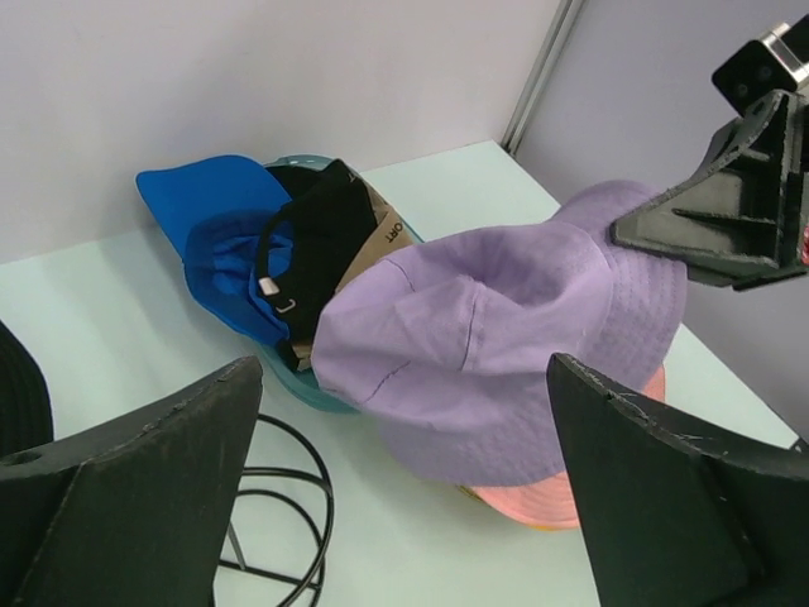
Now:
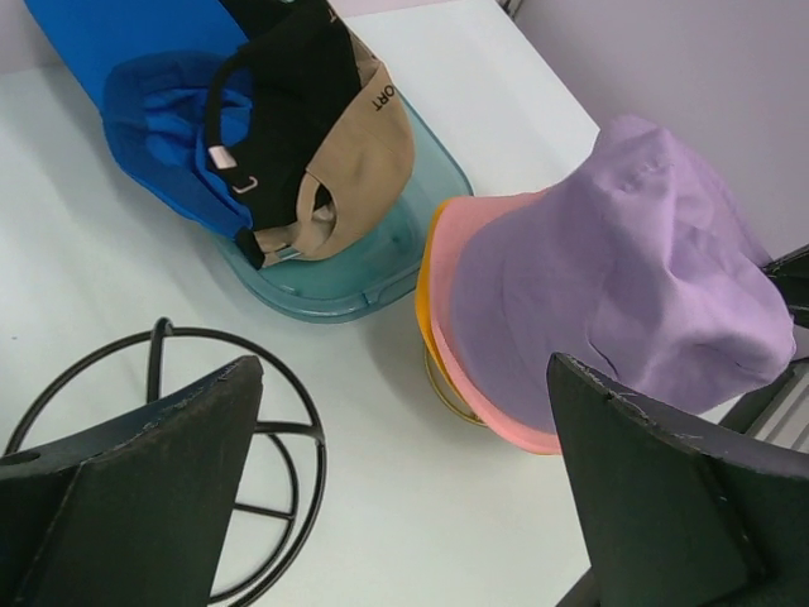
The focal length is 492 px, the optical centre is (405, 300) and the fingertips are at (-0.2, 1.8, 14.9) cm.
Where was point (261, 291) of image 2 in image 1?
[295, 388]
